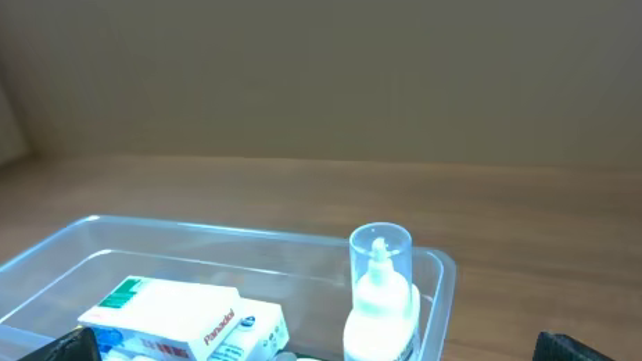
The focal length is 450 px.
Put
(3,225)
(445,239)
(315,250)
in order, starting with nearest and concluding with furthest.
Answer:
1. (315,250)
2. (445,239)
3. (3,225)

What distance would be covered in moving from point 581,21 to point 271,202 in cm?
42.5

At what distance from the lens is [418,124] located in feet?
2.047

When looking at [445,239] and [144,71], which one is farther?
[144,71]

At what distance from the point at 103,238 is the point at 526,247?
15.38 inches

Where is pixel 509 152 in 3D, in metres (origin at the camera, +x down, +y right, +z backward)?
(-0.038, 0.251, -0.594)

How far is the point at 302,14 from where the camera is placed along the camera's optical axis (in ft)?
2.016

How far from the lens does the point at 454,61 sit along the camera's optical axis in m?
0.568

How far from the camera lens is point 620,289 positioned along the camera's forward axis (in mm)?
360

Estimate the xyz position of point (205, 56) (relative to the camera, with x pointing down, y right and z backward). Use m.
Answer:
(-0.193, -0.179, -0.706)

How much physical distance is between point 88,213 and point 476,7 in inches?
23.12

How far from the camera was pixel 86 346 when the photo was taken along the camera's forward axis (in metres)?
0.088

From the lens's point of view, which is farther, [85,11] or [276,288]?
[85,11]

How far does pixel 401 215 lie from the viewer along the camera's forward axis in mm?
521

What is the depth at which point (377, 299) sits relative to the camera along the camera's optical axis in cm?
21.6

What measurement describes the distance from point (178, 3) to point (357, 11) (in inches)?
11.12

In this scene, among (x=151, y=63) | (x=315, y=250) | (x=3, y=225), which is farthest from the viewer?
(x=151, y=63)

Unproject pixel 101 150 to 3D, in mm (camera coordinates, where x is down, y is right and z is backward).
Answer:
(-59, -437, -903)

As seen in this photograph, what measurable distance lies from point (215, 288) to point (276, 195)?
302mm

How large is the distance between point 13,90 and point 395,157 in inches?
31.38

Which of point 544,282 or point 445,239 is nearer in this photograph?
point 544,282

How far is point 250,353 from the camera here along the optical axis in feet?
0.971

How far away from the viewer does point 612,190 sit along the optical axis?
1.657 ft
